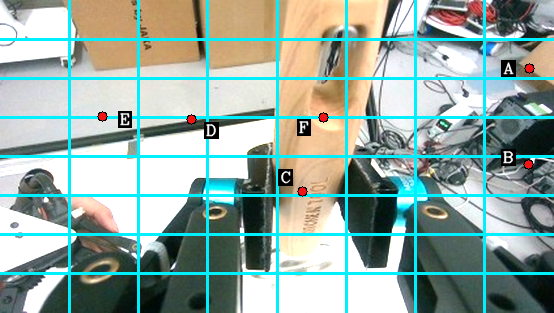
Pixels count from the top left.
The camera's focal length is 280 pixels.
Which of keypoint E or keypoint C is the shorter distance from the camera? keypoint C
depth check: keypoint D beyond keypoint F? yes
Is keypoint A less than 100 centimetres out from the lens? no
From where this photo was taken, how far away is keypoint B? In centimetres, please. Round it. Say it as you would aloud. one hundred thirty-two centimetres
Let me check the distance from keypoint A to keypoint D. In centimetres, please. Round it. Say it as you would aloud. two hundred twenty-three centimetres
